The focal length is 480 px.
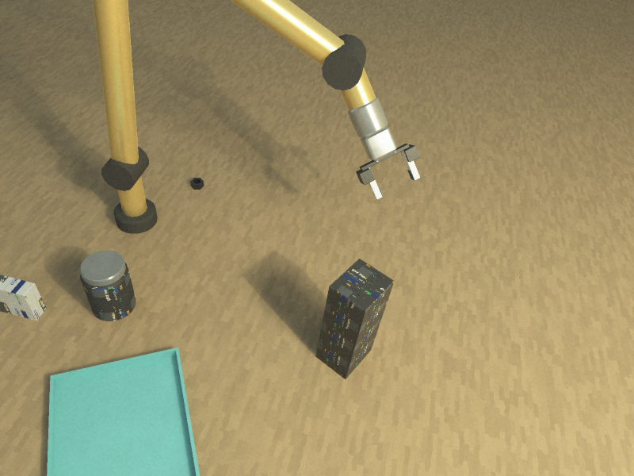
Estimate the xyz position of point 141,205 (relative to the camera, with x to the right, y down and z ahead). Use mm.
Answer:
(-349, -64, 965)

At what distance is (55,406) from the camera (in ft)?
2.35

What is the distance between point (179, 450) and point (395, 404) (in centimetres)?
33.8

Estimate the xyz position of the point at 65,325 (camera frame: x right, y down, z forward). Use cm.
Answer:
(-42.6, 14.8, 82.1)

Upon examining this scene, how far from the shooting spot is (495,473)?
723mm

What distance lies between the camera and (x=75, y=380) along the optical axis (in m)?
0.75

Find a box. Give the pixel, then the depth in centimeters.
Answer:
[353,316], 69.8 centimeters

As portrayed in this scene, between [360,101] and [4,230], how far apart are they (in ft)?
2.42

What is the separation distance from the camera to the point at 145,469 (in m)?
0.67

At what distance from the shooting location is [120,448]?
0.69 meters

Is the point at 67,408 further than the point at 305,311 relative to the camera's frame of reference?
No

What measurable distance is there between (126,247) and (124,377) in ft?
0.94

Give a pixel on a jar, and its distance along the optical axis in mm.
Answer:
[108,285], 774 mm

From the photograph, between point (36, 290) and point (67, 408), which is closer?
point (67, 408)

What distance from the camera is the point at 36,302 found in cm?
80.7

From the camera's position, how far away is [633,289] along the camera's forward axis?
1025 millimetres

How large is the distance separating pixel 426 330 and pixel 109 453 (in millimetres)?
554

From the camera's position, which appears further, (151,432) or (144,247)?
(144,247)

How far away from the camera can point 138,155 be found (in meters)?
0.90
